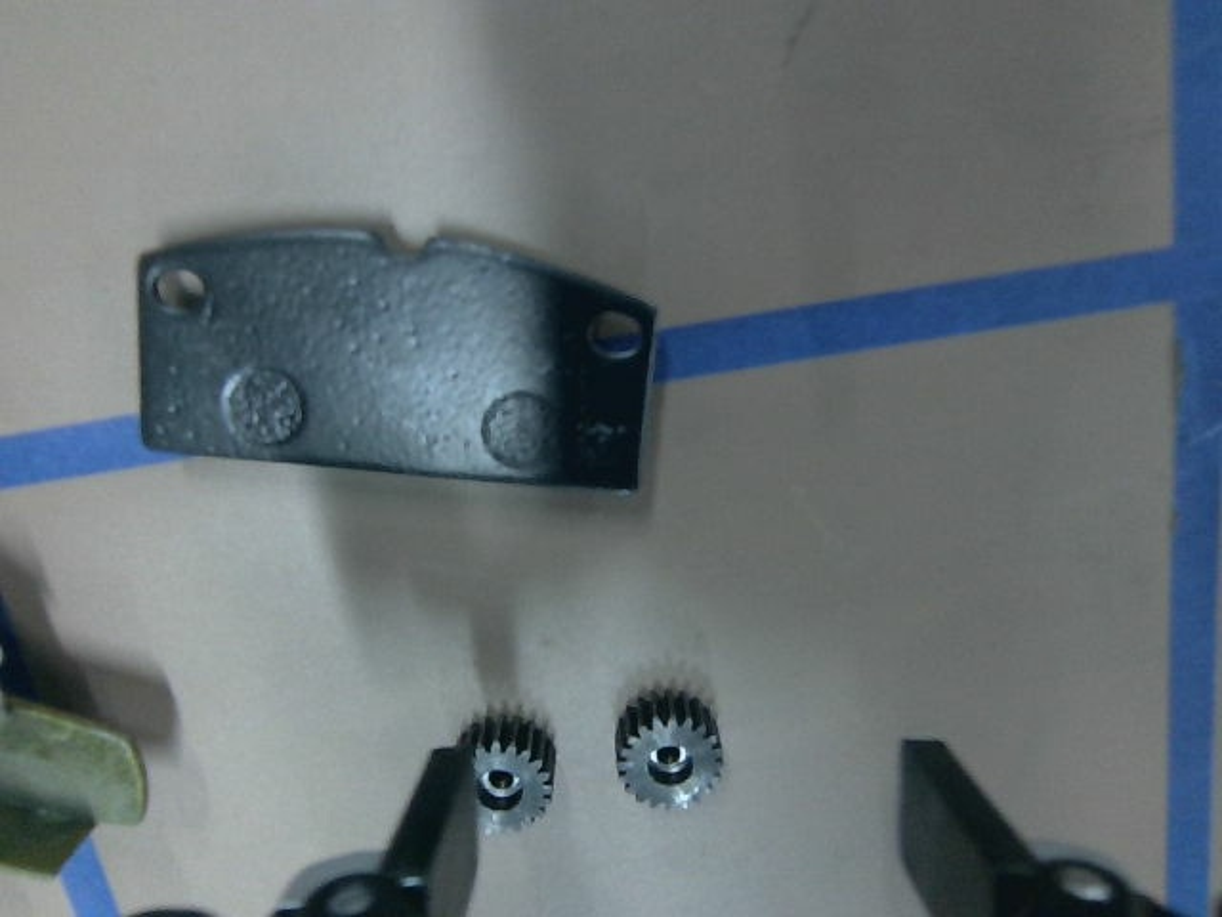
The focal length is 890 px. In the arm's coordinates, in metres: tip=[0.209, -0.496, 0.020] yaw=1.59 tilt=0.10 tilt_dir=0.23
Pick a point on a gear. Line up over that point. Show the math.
Gear: pixel (669, 740)
Spot straight below the gripper: (674, 716)
Error right in the image ≈ -0.001 m
Error up in the image ≈ -0.005 m
Image right, in the arm's axes = (cos(yaw), sin(yaw)) = (cos(1.59), sin(1.59)) = (-0.019, 1.000)
Image up, in the arm's axes = (-sin(yaw), cos(yaw)) = (-1.000, -0.019)
Move = error right × image right + error up × image up = -0.001 × (-0.019, 1.000) + (-0.005) × (-1.000, -0.019) = (0.005, -0.001) m
New position = tip + move = (0.209, -0.496) + (0.005, -0.001) = (0.214, -0.497) m
Length of the move = √(0.005² + (-0.001)²) = 0.005 m
Lined up before the move (within 0.02 m)? 0.005 < 0.02, so yes
